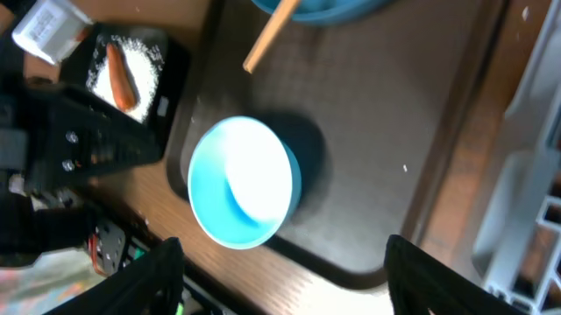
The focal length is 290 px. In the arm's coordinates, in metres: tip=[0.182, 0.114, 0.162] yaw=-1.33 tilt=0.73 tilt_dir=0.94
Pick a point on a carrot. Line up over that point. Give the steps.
Carrot: pixel (124, 95)
Going straight down, the gripper lands at: (378, 215)
Error right in the image ≈ -0.345 m
Error up in the image ≈ 0.155 m
Image right, in the arm's axes = (cos(yaw), sin(yaw)) = (cos(-1.33), sin(-1.33)) = (0.238, -0.971)
Image up, in the arm's axes = (-sin(yaw), cos(yaw)) = (0.971, 0.238)
Move = error right × image right + error up × image up = -0.345 × (0.238, -0.971) + 0.155 × (0.971, 0.238) = (0.068, 0.372) m
Target = tip + move = (0.182, 0.114) + (0.068, 0.372) = (0.250, 0.486) m
Distance to move = √(0.068² + 0.372²) = 0.378 m
Lined up before moving (within 0.02 m)? 0.378 ≥ 0.02, so no
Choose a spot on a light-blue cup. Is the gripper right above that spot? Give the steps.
Light-blue cup: pixel (244, 169)
Going straight down, the gripper lands at: (378, 215)
Error right in the image ≈ -0.141 m
Error up in the image ≈ 0.044 m
Image right, in the arm's axes = (cos(yaw), sin(yaw)) = (cos(-1.33), sin(-1.33)) = (0.238, -0.971)
Image up, in the arm's axes = (-sin(yaw), cos(yaw)) = (0.971, 0.238)
Move = error right × image right + error up × image up = -0.141 × (0.238, -0.971) + 0.044 × (0.971, 0.238) = (0.009, 0.147) m
Target = tip + move = (0.182, 0.114) + (0.009, 0.147) = (0.191, 0.261) m
Distance to move = √(0.009² + 0.147²) = 0.147 m
Lined up (within 0.02 m)? 0.147 ≥ 0.02, so no
